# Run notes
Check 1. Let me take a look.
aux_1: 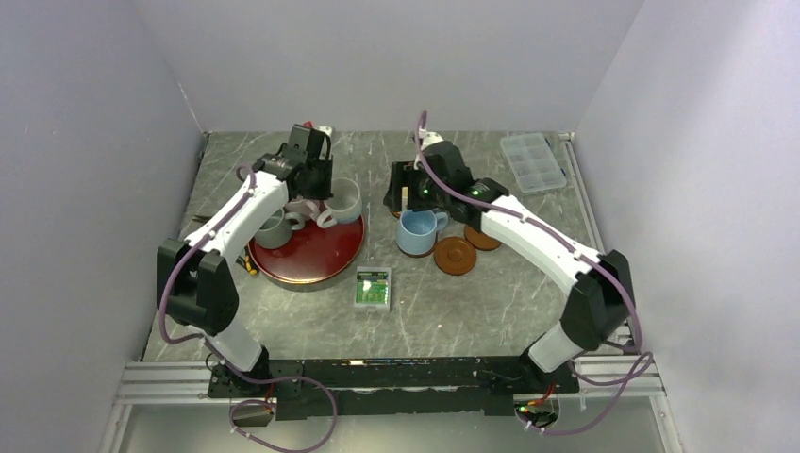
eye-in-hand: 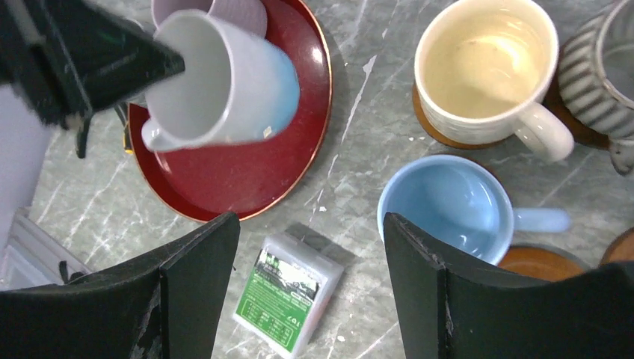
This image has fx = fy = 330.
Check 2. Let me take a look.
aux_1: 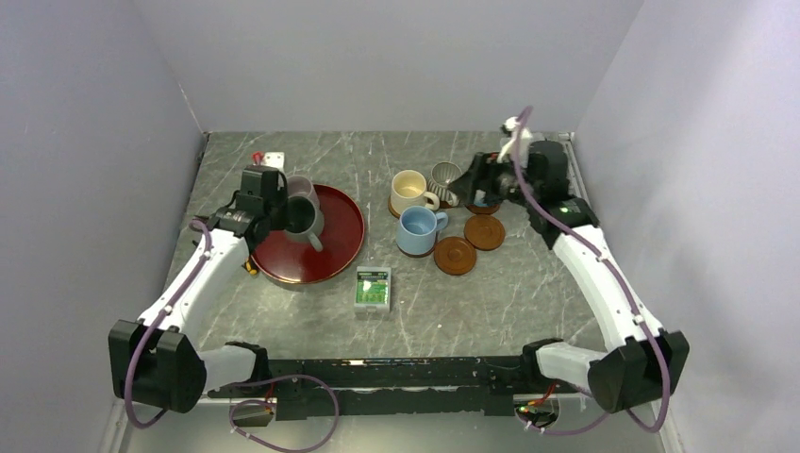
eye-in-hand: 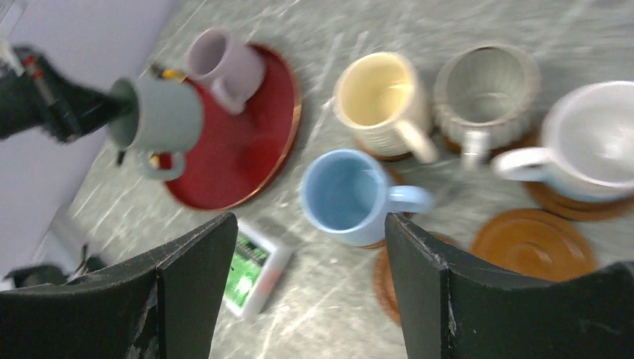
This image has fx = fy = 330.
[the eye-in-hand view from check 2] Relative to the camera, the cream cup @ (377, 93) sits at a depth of 411 millimetres.
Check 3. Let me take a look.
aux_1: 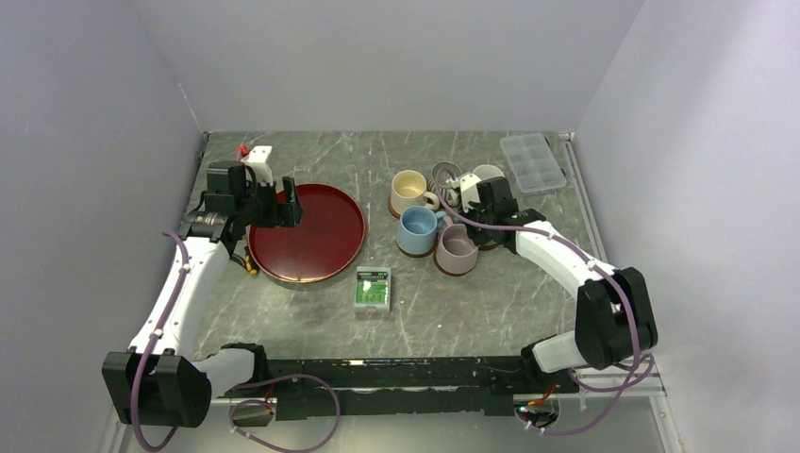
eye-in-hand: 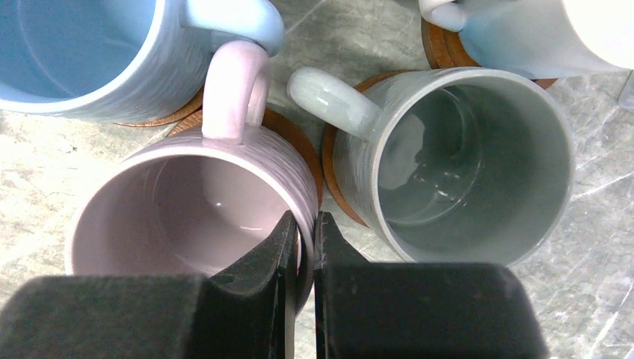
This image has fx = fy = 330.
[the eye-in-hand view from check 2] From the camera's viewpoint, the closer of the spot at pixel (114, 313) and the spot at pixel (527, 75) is the spot at pixel (114, 313).
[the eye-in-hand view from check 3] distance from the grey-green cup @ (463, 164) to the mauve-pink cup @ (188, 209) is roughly 176 millimetres
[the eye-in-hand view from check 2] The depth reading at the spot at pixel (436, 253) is 91 millimetres.
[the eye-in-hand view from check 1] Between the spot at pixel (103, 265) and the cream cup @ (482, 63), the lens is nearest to the cream cup @ (482, 63).
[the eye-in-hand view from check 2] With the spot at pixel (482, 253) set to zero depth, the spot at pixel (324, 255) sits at 89 millimetres.
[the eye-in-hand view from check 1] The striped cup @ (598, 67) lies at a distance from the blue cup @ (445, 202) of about 150 millimetres.
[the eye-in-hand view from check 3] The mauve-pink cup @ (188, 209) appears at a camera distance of 177 millimetres.
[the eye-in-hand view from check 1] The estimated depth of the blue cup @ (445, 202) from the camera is 306 millimetres.
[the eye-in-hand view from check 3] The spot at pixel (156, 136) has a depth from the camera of 208 millimetres.
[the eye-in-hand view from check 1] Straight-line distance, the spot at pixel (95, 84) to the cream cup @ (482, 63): 300 millimetres.
